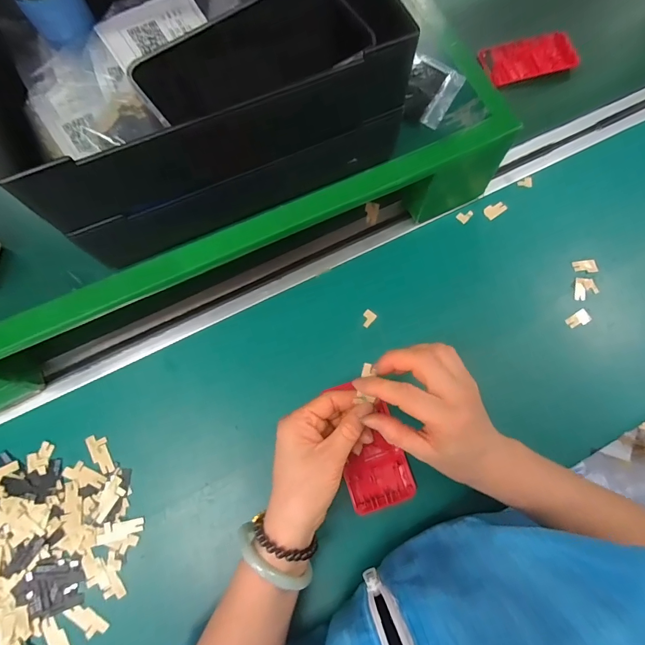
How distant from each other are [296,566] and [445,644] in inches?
4.73

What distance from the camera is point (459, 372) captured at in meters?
0.286

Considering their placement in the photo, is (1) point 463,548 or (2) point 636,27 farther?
(2) point 636,27

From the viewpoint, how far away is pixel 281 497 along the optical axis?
270 millimetres

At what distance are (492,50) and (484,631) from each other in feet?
2.088

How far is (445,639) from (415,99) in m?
0.415

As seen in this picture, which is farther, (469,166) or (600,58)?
(600,58)

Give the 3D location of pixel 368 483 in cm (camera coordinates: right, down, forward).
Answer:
(4.7, 15.5, 35.9)

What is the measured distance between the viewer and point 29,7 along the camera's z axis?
0.265m

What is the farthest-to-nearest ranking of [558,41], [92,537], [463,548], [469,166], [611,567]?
1. [558,41]
2. [469,166]
3. [92,537]
4. [463,548]
5. [611,567]

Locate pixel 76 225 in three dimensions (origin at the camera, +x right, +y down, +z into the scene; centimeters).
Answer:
(-15.9, -6.3, 27.0)

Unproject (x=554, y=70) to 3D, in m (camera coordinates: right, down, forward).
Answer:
(0.304, -0.325, 0.498)

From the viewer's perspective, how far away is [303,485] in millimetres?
269

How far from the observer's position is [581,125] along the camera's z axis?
0.472 metres

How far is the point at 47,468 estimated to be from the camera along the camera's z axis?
1.245 ft

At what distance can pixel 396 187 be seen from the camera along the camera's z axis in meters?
0.356

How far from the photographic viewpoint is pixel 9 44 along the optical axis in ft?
0.954

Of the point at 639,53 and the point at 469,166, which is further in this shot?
the point at 639,53

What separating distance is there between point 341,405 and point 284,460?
0.059 m

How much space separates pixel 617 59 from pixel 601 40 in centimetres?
4.6

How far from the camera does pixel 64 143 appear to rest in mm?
268

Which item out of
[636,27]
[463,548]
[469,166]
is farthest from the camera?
[636,27]

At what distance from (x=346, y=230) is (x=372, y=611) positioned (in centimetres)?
36.0
